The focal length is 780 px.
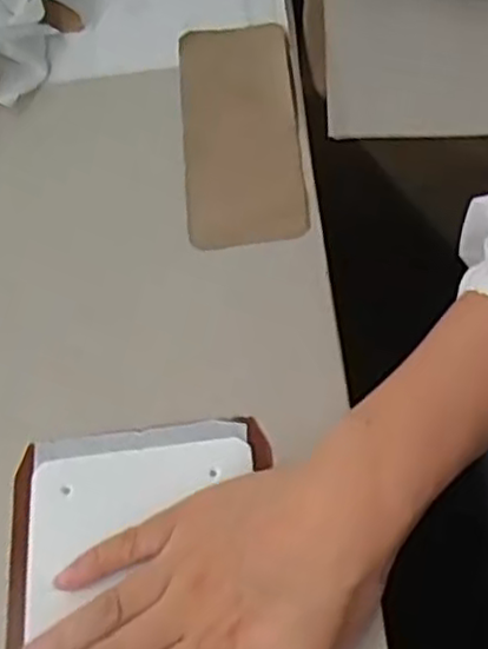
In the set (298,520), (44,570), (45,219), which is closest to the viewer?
(298,520)

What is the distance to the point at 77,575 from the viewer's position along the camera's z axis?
38.0cm

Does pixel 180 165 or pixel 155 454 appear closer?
pixel 155 454

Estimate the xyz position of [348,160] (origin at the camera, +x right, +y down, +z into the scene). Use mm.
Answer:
(68, -107, 497)

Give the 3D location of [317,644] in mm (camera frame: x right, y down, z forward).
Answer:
(30, 131, 341)

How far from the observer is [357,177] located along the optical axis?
498mm

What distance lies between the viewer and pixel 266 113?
18.61 inches

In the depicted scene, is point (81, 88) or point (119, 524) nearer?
point (119, 524)

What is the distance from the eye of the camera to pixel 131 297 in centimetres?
47.4

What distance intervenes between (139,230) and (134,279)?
30mm

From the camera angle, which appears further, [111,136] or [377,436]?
[111,136]

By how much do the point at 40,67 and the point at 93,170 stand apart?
0.090 m

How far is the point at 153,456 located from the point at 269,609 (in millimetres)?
98

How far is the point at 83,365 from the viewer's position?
0.464 m

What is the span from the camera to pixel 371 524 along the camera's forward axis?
34.6 cm

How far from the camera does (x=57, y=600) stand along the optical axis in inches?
14.90

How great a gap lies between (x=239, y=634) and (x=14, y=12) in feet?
1.328

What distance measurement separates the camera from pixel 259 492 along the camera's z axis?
367mm

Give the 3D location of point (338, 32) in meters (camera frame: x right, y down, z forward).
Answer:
(0.064, -0.198, 0.508)

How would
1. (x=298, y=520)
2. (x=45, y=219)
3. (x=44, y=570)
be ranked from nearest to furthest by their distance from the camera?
(x=298, y=520) → (x=44, y=570) → (x=45, y=219)

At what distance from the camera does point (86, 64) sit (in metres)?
0.508

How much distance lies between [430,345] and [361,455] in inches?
2.40

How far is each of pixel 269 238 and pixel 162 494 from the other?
15.0 centimetres
